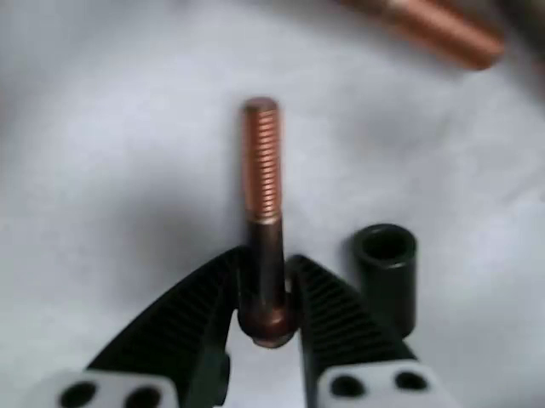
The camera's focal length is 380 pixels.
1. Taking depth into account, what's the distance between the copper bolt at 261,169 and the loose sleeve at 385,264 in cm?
Approximately 4.5 cm
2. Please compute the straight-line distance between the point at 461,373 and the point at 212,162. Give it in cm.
Approximately 13.6 cm
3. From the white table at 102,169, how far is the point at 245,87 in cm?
Approximately 4.1 cm
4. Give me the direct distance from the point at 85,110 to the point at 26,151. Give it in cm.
Approximately 1.8 cm
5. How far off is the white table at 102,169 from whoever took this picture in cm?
Approximately 9.4 cm
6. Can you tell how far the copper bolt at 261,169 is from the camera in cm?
Approximately 9.7 cm
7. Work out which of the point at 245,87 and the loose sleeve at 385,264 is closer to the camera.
The point at 245,87
